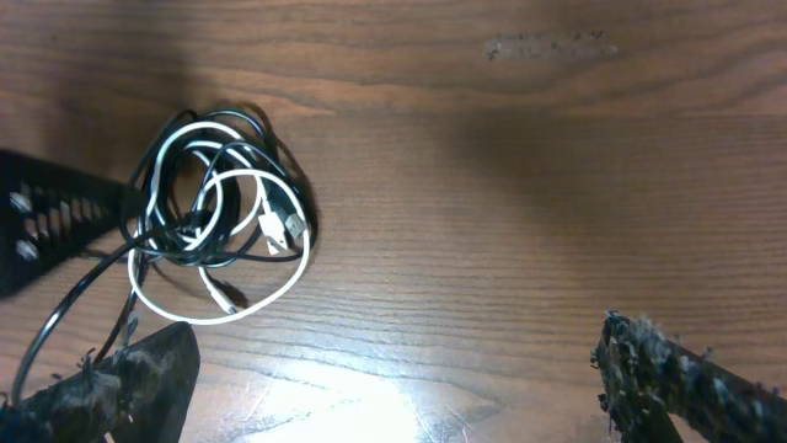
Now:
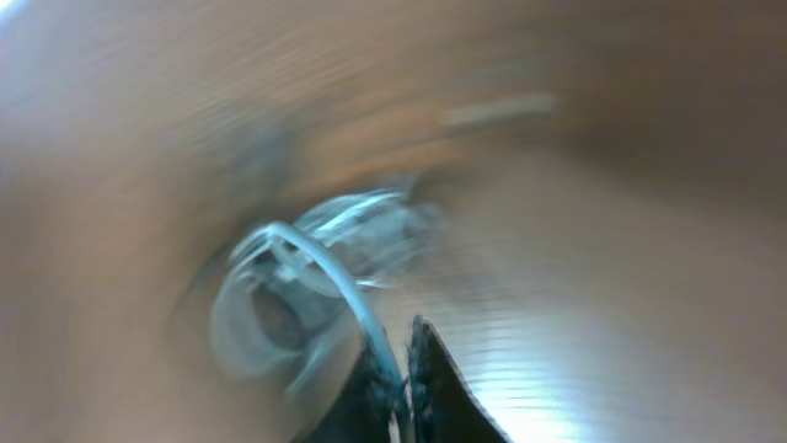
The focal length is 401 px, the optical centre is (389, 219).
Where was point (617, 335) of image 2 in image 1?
[561, 283]
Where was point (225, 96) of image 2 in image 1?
out of view
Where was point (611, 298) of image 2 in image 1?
[563, 254]
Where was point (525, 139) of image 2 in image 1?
[530, 115]
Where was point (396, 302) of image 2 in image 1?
[379, 225]
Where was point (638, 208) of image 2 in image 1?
[599, 191]
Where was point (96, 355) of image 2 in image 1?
out of view
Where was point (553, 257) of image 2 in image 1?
[528, 214]
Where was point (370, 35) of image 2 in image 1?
out of view
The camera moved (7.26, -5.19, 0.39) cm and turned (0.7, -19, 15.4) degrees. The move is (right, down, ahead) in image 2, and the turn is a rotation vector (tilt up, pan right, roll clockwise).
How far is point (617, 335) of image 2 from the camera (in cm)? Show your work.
Same point in image 1: (561, 283)
Lens distortion: small
With the camera's turn undone = (561, 283) rotated by (-0.7, 19, -15.4) degrees = (768, 224)
Parallax in x = 768 - 617 = 151 px
Pixels from centre = 768 - 389 = 379 px
Depth = (focal length × move right - pixels from centre × move ahead) / parallax = (401 × 7.26 - 379 × 0.39) / 151 = (2911.26 - 147.81) / 151 = 2763.45 / 151 = 18.3 cm
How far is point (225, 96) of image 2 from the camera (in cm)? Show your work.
Same point in image 1: out of view, so can't triangulate
Depth by eye ≈ 30.3 cm
